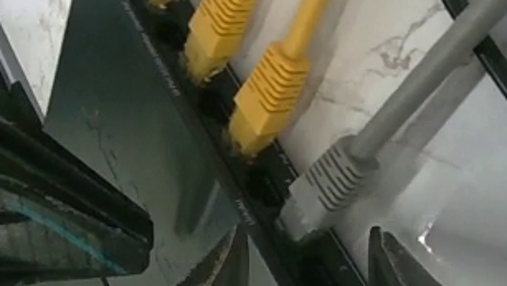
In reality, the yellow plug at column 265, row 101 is 1.5 cm wide.
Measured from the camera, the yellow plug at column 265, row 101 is 16.3 cm away.
